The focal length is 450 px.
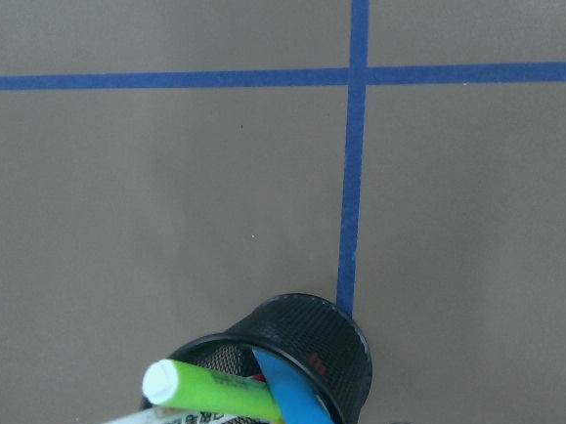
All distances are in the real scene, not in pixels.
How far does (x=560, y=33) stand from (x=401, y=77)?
8.0cm

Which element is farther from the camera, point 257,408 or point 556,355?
point 556,355

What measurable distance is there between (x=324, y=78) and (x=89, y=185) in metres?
0.172

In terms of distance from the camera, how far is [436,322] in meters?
0.244

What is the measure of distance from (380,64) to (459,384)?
0.179 metres

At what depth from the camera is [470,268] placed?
238 mm

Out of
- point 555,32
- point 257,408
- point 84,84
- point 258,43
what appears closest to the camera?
point 257,408

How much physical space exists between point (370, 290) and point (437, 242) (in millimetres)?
45

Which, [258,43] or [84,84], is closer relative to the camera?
[258,43]

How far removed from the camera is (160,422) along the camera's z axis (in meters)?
0.179

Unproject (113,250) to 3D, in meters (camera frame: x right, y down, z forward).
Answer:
(-0.113, 0.026, 0.303)

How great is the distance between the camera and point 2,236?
33.1 centimetres

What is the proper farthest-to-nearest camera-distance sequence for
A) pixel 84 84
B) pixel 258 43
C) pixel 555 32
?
pixel 84 84 → pixel 258 43 → pixel 555 32

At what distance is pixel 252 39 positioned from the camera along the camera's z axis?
26.9cm

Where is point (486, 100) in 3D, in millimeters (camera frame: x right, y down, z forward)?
(106, -59, 233)

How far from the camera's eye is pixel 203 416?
0.628ft

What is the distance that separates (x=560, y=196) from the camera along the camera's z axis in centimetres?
22.4

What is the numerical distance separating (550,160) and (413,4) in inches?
4.31

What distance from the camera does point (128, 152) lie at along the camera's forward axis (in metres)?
0.297

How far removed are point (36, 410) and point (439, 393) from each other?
0.277 meters

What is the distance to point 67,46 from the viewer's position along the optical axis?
30.8 cm

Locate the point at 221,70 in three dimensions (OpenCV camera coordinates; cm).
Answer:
(-3.8, -8.7, 27.6)
